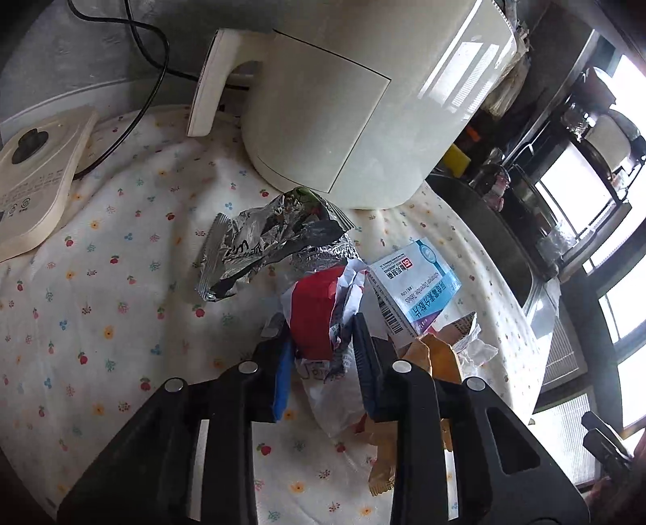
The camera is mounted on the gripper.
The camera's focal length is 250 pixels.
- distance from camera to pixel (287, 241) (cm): 12.8
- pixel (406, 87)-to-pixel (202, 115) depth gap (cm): 4.5
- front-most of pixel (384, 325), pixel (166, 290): pixel (166, 290)
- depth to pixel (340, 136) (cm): 16.7
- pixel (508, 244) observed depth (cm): 49.5
